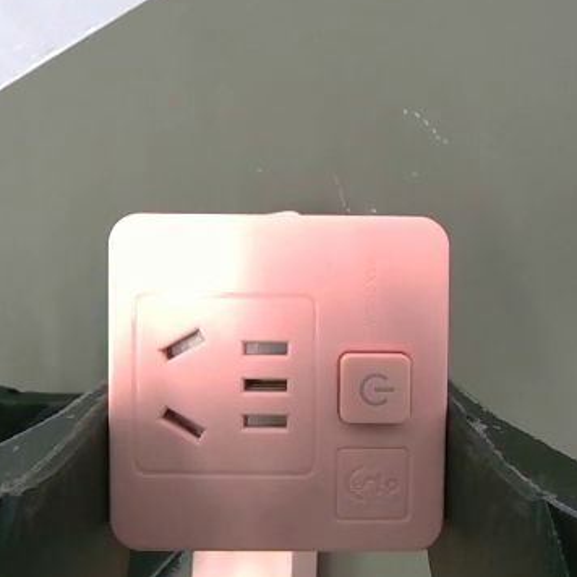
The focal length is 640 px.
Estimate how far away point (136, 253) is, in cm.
11.0
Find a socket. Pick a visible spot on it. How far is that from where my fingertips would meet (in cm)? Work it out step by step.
Where the fingertips would meet: at (282, 380), depth: about 14.9 cm
Socket: at (277, 357), depth: about 11.0 cm
Forward = object depth - fingertip depth = 11.0 - 14.9 = -3.9 cm
Right of the fingertips: about 0.0 cm
Down from the fingertips: about -0.9 cm
Total distance = sqrt(forward^2 + right^2 + down^2) = sqrt((-3.9)^2 + 0.0^2 + (-0.9)^2) = 4.0 cm
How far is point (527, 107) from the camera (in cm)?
26.4
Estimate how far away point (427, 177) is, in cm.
27.7
